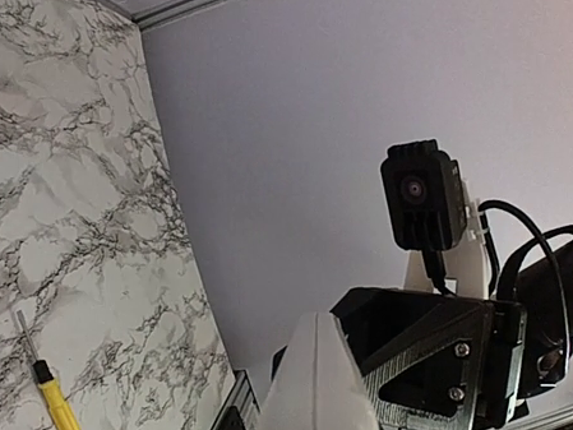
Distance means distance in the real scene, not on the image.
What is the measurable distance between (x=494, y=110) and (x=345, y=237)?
36.1 centimetres

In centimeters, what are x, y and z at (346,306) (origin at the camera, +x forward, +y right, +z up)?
(23.0, 3.2, -5.0)

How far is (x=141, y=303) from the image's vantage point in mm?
548

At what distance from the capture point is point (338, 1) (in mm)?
720

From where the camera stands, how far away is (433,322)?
0.17 metres

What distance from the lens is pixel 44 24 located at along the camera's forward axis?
445mm

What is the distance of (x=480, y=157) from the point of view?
2.348ft

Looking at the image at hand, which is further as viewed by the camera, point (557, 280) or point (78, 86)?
point (78, 86)

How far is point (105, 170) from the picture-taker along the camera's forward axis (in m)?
0.54

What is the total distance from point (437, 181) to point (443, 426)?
113 mm

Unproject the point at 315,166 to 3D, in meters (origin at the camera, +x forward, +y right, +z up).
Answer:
(0.763, 0.052, 0.086)

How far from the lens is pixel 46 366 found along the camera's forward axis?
0.33 m

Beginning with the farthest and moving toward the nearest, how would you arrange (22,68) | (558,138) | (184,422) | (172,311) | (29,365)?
(558,138) → (172,311) → (184,422) → (22,68) → (29,365)

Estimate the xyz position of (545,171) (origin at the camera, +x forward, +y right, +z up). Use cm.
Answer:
(69.8, 48.0, 8.1)

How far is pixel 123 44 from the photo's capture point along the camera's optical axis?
66.0 cm

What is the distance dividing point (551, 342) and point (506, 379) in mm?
76

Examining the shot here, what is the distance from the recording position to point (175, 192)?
805 millimetres

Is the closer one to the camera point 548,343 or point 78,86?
point 548,343

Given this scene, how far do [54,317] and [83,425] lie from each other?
0.370 feet

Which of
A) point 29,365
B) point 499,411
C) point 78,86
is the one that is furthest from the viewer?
point 78,86

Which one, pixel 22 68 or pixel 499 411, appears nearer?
pixel 499 411

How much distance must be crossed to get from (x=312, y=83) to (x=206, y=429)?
2.001 ft

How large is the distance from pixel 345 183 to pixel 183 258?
1.022 ft
